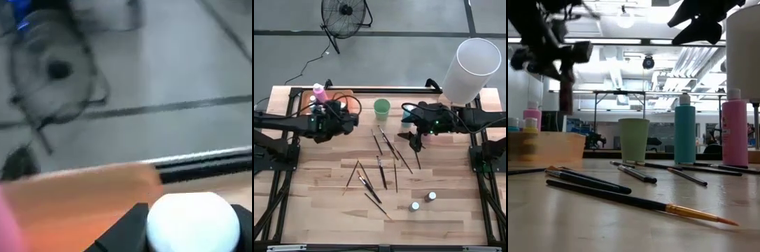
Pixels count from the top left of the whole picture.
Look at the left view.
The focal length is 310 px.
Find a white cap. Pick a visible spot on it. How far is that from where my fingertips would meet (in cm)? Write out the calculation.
Where the fingertips would meet: pixel (186, 222), depth ~ 11.0 cm
White cap: pixel (192, 232), depth ~ 8.7 cm
Ahead = object depth - fingertip depth = 8.7 - 11.0 = -2.3 cm
Right of the fingertips ~ 0.0 cm
Down from the fingertips ~ -0.1 cm
Total distance = sqrt(ahead**2 + right**2 + down**2) = sqrt((-2.3)**2 + 0.0**2 + (-0.1)**2) = 2.3 cm
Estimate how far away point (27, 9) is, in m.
2.281
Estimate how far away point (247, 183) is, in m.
0.376
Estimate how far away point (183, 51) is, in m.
2.466
